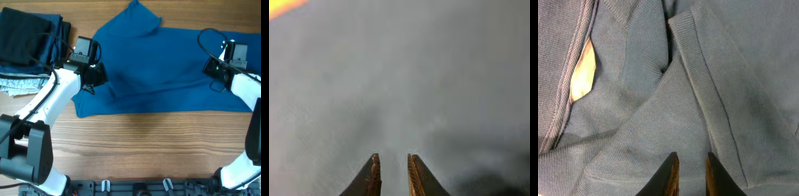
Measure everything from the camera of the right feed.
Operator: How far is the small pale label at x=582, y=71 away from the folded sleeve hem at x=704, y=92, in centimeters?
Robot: 9.6 centimetres
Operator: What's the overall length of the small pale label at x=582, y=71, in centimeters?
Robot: 4.8 centimetres
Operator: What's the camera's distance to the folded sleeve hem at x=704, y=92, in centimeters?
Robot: 14.9 centimetres
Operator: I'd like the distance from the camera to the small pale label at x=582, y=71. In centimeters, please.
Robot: 13.3 centimetres
